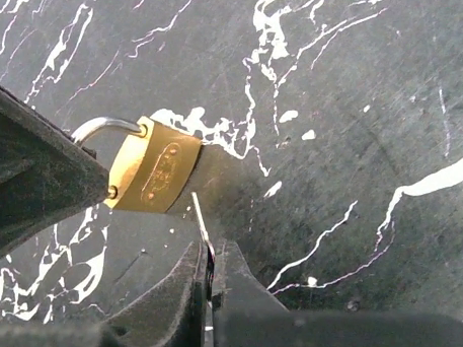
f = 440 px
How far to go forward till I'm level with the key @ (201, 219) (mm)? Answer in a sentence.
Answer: The forward offset of the key @ (201, 219) from the gripper's fingertips along the approach axis is 28mm.
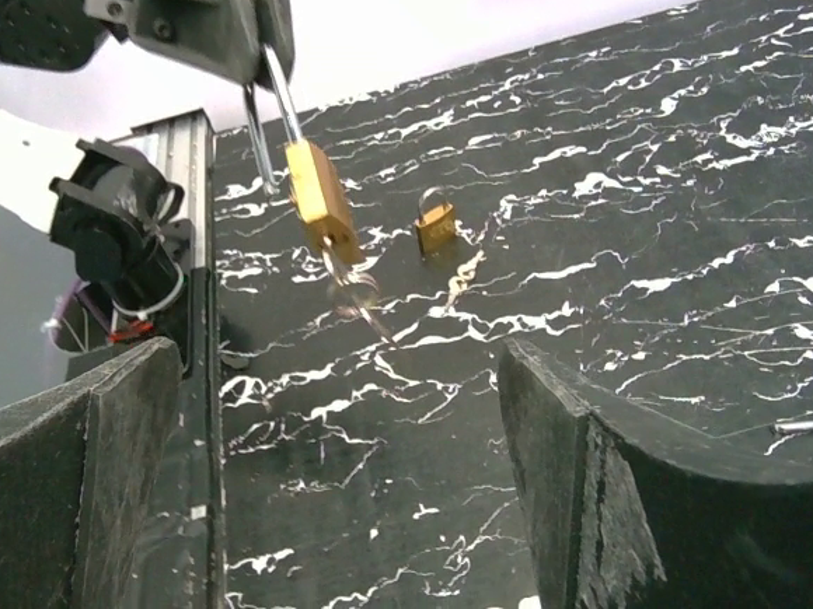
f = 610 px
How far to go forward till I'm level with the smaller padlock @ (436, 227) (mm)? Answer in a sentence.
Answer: The forward offset of the smaller padlock @ (436, 227) from the gripper's fingertips along the approach axis is 282mm.
